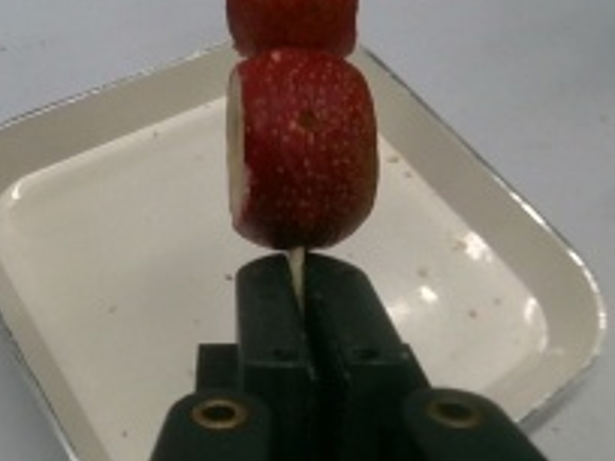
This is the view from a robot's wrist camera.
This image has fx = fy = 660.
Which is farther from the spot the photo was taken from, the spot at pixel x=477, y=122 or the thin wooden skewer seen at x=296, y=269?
The spot at pixel x=477, y=122
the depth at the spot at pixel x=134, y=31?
24.8 centimeters
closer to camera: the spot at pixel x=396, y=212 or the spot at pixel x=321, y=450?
The spot at pixel x=321, y=450
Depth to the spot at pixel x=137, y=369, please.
16.9 centimeters
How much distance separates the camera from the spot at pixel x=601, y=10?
31.5 centimeters
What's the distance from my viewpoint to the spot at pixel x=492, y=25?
29.3 centimeters
